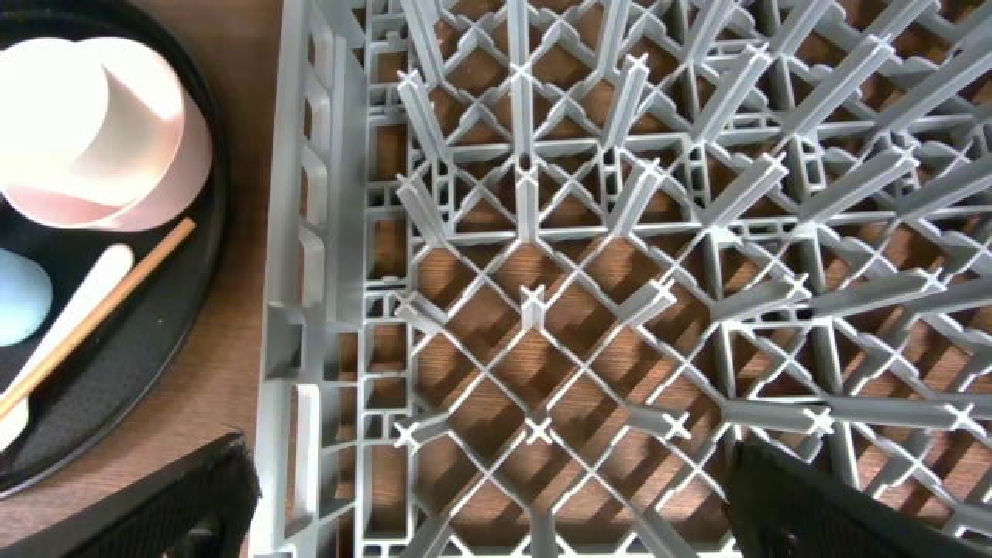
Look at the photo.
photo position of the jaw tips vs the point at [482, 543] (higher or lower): higher
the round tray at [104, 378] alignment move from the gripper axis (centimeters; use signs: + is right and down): [-24, 11]
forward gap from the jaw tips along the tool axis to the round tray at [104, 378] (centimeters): 18
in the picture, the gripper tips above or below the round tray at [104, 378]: below
